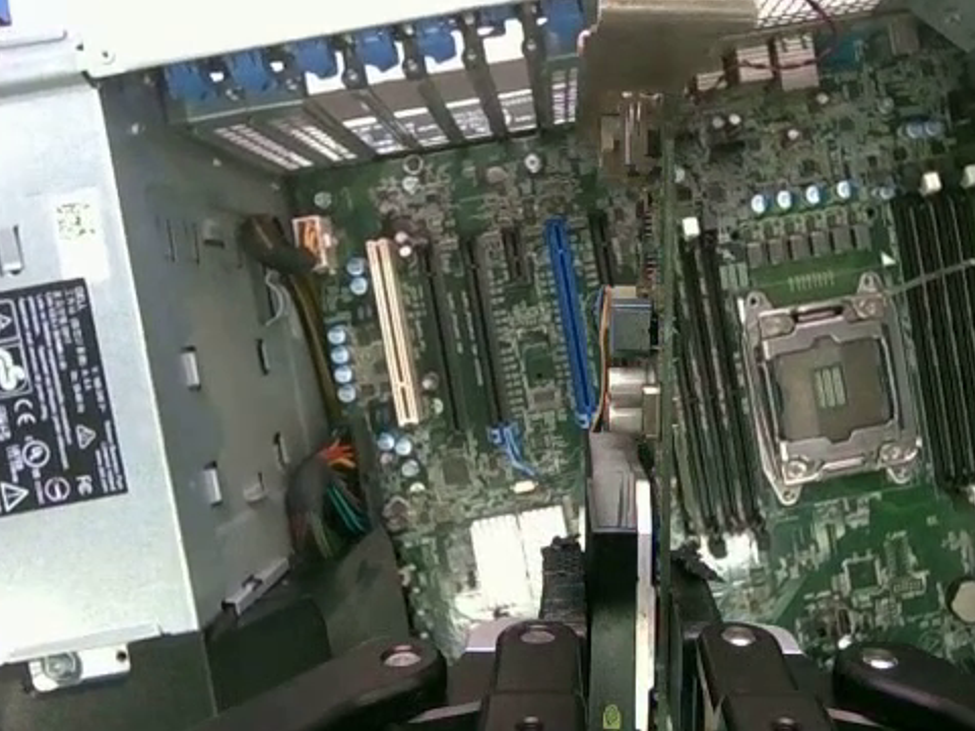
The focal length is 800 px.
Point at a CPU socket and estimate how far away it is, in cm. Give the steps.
Position in the image: (833, 409)
Opposite edges: (752, 401), (906, 374)
Size in pixels = sqrt((906 - 752)^2 + (401 - 374)^2) = 156 px
Physical size ≈ 7.5 cm
Depth = focal length * physical size / size in pixels = 800 * 7.5 / 156 = 38.5 cm
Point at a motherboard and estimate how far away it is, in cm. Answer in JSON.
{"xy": [852, 488], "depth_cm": 38.3}
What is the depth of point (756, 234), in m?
0.380
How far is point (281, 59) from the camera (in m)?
0.264
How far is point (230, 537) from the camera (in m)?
0.264
